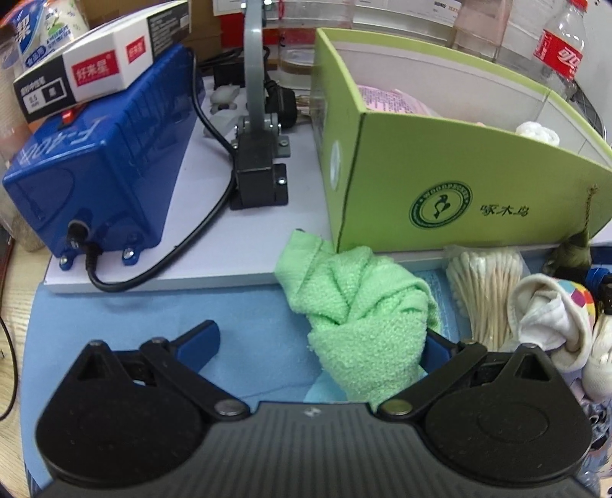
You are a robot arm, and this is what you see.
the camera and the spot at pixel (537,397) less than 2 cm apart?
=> no
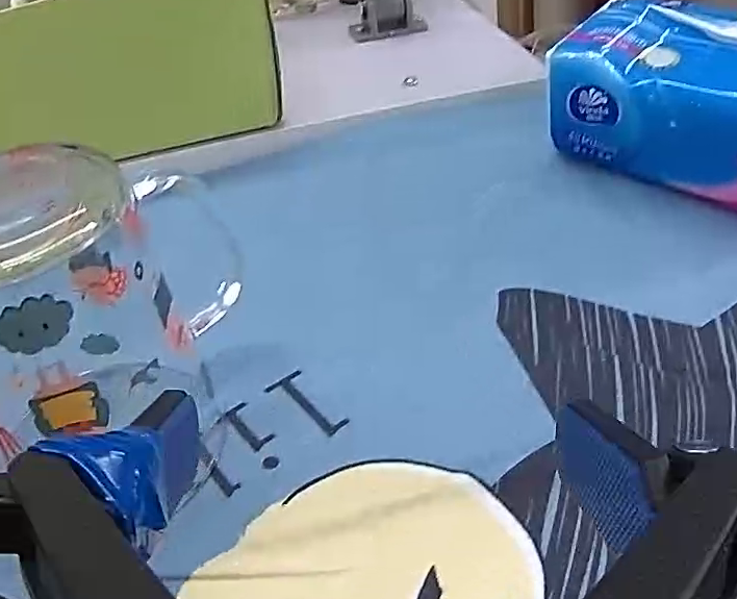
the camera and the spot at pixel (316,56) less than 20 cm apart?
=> no
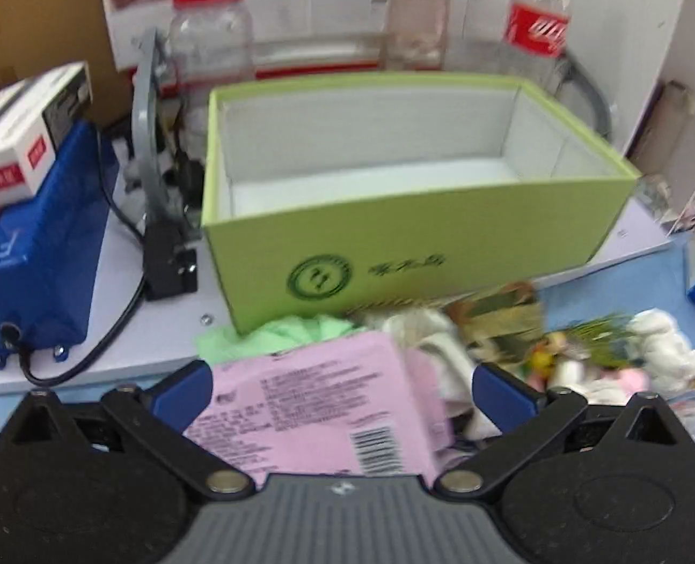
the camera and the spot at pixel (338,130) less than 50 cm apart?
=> yes
